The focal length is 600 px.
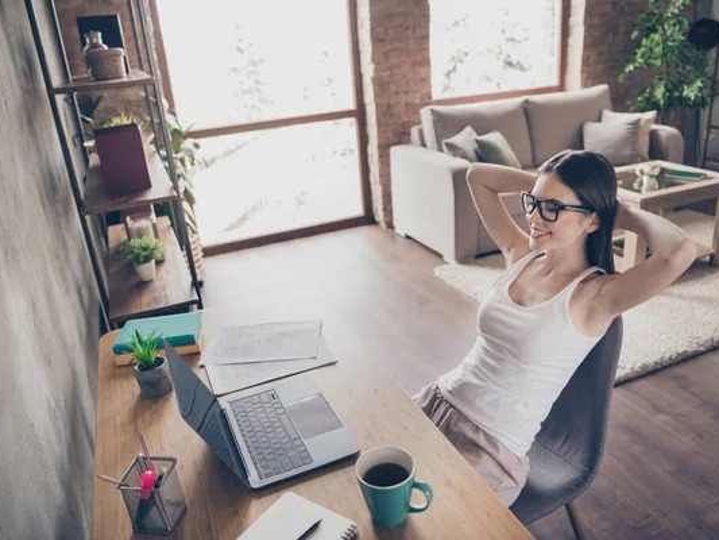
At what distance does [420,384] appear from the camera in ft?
8.70

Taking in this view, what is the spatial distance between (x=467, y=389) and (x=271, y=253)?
9.94 ft

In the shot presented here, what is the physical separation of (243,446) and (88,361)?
0.91m

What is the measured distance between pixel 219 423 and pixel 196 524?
182 mm

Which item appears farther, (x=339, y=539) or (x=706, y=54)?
(x=706, y=54)

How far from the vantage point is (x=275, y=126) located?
4.29m

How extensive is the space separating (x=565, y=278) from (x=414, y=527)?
28.4 inches

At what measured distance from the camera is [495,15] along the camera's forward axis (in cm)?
461

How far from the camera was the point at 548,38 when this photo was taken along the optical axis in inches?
193

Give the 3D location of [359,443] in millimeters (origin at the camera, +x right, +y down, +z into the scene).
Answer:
(0, 334, 1159)

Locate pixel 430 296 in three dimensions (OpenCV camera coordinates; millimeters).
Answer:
(416, 153, 3489)

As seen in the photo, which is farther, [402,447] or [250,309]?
[250,309]

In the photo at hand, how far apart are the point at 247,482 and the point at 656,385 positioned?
2048mm

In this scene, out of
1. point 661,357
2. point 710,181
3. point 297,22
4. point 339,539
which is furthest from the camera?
point 297,22

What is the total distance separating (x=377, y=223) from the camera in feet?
15.7

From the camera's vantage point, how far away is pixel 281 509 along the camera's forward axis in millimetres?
1004

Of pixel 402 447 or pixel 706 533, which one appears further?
pixel 706 533

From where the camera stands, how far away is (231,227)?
4.43 metres

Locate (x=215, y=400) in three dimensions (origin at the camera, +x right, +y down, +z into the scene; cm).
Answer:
(-27, 25, 115)

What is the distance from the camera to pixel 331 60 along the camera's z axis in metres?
4.35

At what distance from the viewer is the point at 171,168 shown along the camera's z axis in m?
2.15

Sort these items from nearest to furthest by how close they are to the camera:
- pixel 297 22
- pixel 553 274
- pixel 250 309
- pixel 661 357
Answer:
pixel 553 274
pixel 250 309
pixel 661 357
pixel 297 22

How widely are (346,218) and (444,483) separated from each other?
3.79 m
